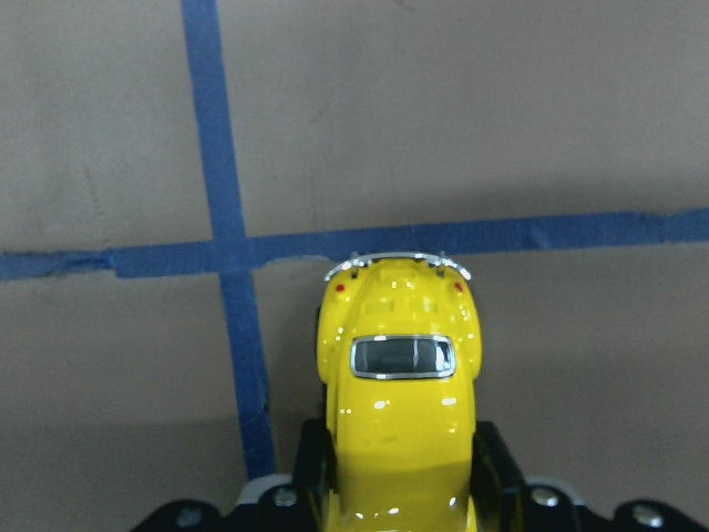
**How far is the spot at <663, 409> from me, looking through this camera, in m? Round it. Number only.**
0.17

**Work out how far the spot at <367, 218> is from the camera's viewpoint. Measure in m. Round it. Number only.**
0.16

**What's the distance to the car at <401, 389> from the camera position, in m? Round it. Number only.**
0.13

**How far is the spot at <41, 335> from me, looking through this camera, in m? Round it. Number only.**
0.17

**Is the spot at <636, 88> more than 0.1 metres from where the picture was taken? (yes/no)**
Yes.

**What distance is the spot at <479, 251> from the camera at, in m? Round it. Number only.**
0.16

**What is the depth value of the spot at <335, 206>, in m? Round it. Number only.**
0.16

